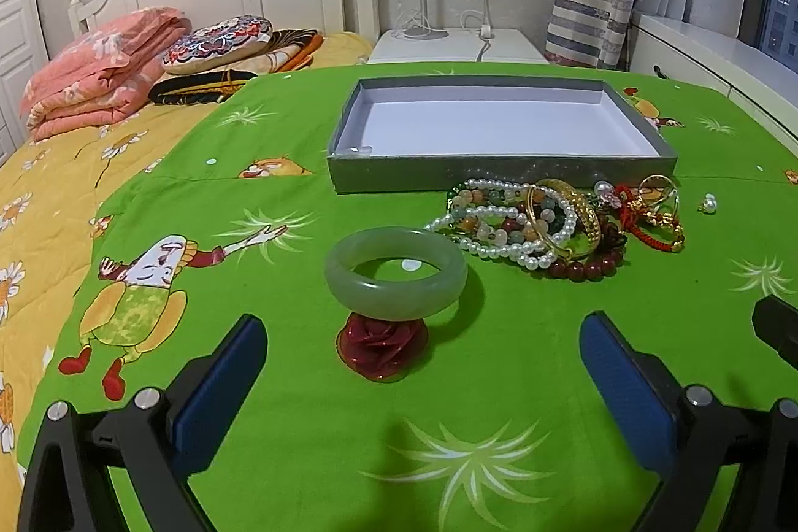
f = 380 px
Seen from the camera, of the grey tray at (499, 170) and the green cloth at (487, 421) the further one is the grey tray.
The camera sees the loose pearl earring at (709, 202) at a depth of 261 millimeters.
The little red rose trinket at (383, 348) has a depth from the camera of 178 millimeters.
